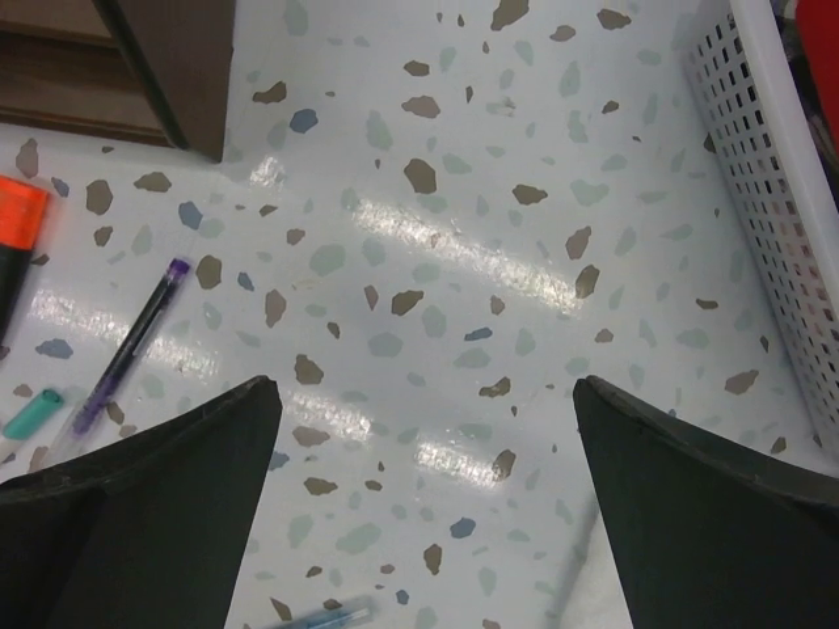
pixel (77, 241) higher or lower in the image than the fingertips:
higher
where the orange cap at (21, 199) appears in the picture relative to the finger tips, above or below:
above
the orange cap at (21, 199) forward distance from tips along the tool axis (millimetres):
136
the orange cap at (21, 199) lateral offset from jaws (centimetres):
21 left
